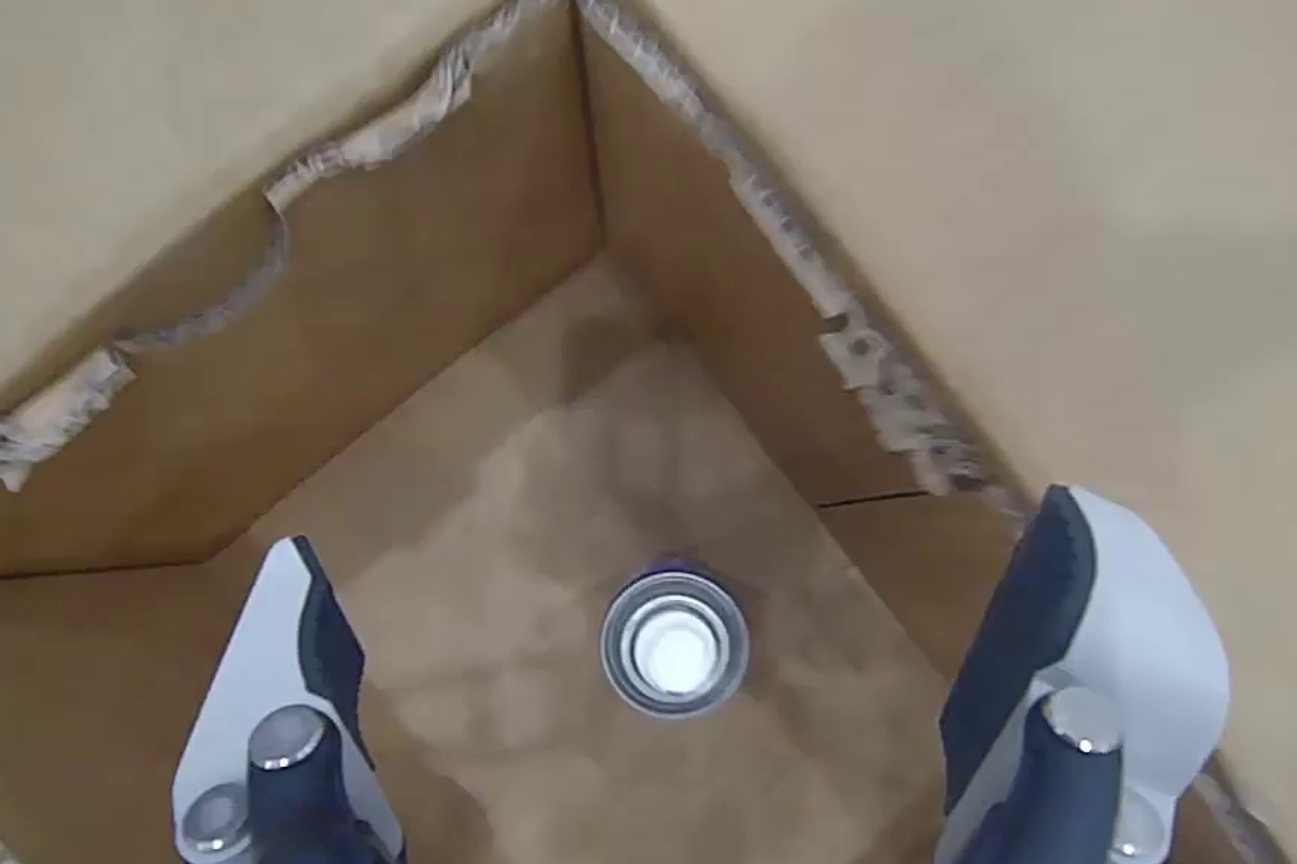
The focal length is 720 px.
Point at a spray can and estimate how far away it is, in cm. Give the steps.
Position in the image: (677, 655)
Edge pixels: (601, 660), (746, 624)
Size in pixels = √((746 − 601)² + (660 − 624)²) = 149 px
Real size ≈ 4.2 cm
Distance from the camera = focal length × real size / size in pixels = 720 × 4.2 / 149 = 20.3 cm
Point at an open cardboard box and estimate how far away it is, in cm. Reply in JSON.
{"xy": [223, 55], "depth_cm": 14.8}
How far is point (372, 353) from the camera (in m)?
0.246
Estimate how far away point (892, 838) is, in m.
0.301
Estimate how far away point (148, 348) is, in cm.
16.7
